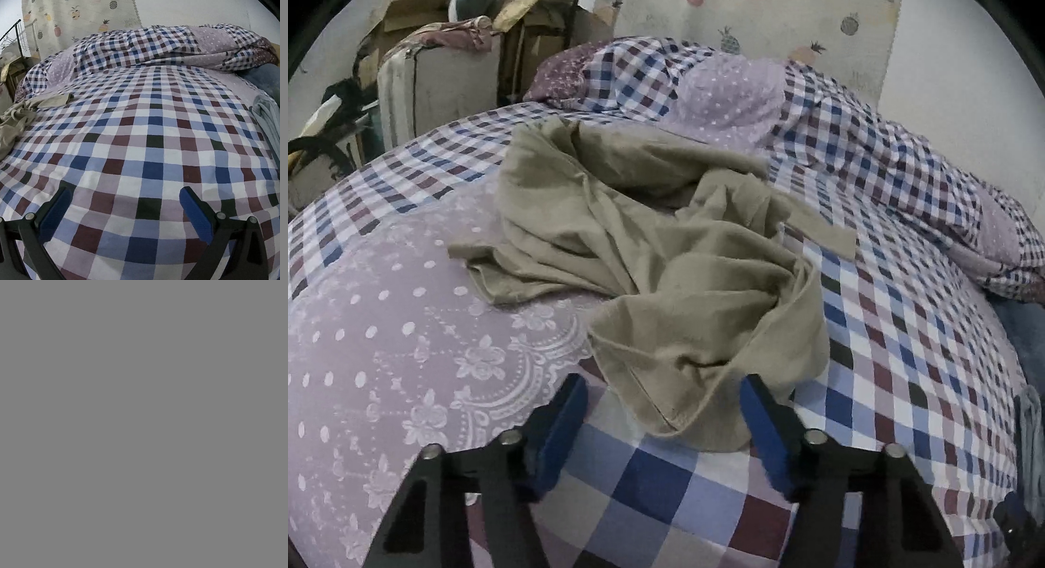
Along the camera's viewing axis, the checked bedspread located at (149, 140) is 19.4cm out.
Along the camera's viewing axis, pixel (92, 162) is 16.8cm out.
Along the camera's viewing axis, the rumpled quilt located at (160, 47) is 51.1cm out.
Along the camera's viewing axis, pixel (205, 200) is 12.7cm out.
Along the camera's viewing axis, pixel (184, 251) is 8.4cm out.
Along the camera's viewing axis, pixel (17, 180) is 14.5cm out.
